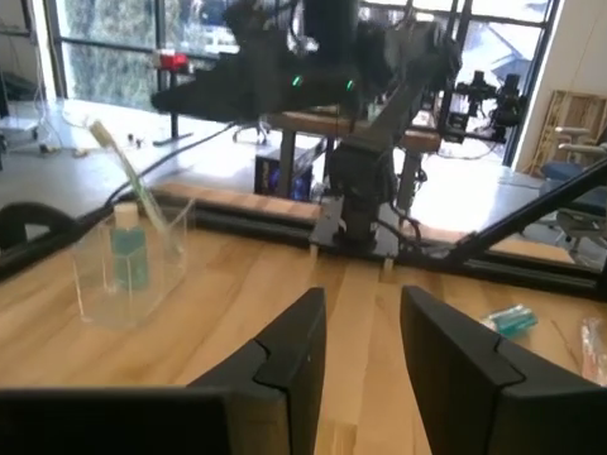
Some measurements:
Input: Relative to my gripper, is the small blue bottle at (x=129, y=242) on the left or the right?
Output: left
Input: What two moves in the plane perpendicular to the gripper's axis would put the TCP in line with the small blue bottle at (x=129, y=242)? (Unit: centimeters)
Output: left by 21.8 cm, then down by 9.9 cm
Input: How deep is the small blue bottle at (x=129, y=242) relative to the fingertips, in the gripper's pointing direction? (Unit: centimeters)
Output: approximately 29.5 cm
